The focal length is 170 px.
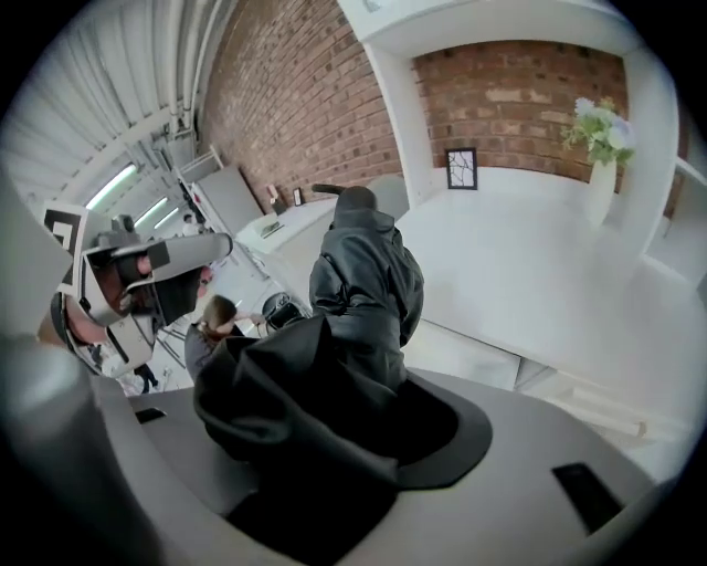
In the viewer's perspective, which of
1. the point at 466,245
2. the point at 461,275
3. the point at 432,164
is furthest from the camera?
the point at 432,164

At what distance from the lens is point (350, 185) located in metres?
0.925

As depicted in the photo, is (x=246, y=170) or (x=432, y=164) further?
(x=246, y=170)

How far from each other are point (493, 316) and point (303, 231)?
833 millimetres

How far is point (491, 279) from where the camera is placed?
21.8cm

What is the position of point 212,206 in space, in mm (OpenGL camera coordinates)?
(-1525, 854, -1431)

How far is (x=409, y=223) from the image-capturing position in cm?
42.9

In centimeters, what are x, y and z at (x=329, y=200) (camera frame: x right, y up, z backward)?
(-14.7, 56.4, -106.2)

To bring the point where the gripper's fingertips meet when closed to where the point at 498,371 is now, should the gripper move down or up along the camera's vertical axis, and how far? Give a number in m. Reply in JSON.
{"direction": "down", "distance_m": 0.121}

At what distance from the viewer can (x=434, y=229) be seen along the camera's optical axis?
1.213 feet

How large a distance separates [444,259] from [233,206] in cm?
220.3

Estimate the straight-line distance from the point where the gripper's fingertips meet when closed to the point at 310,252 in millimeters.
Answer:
834

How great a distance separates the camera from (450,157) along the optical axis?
1.489 feet

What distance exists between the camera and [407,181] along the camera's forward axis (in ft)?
1.440

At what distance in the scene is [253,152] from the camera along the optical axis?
47.66 inches

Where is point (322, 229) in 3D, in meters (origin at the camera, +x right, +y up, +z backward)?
(-0.163, 0.301, -0.893)

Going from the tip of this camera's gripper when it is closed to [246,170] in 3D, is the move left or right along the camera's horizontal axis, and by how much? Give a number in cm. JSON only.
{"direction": "left", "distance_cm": 118.5}

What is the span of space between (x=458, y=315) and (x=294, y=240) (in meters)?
0.782

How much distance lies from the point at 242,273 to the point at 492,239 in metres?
2.985

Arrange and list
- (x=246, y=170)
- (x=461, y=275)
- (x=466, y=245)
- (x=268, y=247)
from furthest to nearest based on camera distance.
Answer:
(x=246, y=170), (x=268, y=247), (x=466, y=245), (x=461, y=275)

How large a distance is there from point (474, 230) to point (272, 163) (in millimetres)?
1586

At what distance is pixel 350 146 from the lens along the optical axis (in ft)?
2.413

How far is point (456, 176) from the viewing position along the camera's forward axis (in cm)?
48.5

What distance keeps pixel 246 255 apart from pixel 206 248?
2116 millimetres

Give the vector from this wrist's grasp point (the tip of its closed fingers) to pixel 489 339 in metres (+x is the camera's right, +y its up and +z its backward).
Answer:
(0.176, -0.016, -0.059)

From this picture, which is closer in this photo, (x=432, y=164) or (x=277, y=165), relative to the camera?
(x=432, y=164)

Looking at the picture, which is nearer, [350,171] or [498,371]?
[498,371]
